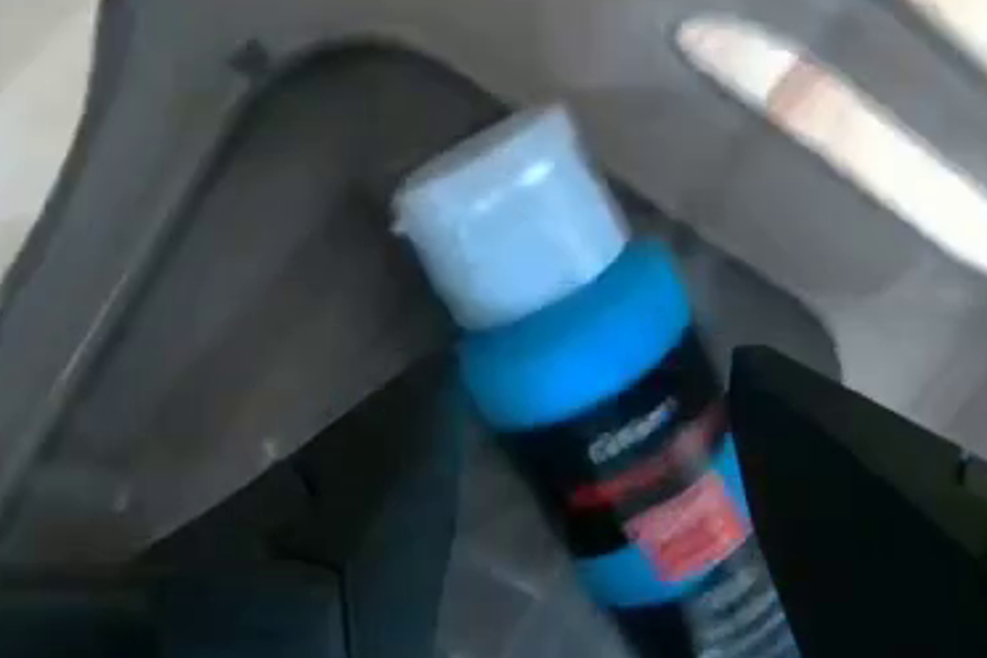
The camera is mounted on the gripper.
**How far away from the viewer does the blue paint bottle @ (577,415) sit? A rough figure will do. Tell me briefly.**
Close to 11 centimetres.

